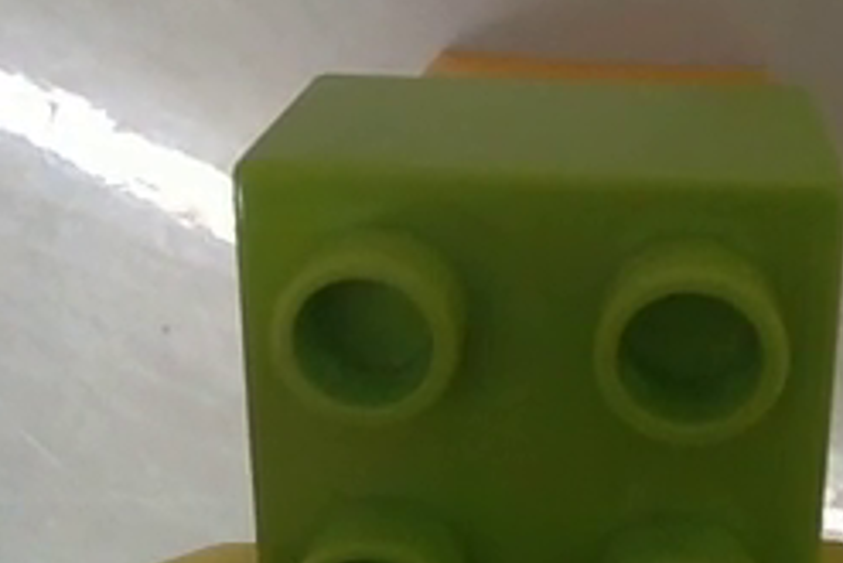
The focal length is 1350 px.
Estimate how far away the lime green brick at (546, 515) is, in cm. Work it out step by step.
Real size ≈ 3.2 cm
Edges: (257, 515), (817, 515)
Size in the image = 817 - 257 = 560 px
Distance = focal length * real size / size in the image = 1350 * 3.2 / 560 = 7.7 cm
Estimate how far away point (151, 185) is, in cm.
13.8
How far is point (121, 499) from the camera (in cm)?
15.0
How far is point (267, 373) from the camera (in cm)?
7.5
